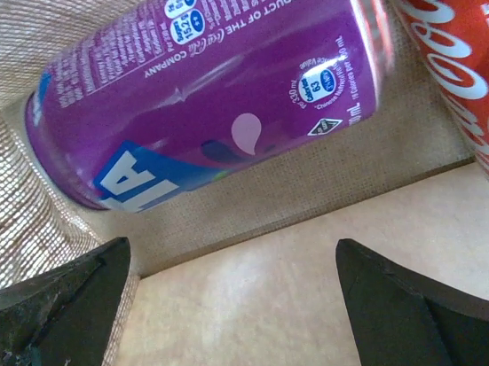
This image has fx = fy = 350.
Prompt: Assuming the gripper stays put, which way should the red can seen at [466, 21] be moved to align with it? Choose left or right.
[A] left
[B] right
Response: [A] left

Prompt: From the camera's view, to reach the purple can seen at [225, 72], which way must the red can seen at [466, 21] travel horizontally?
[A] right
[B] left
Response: [B] left

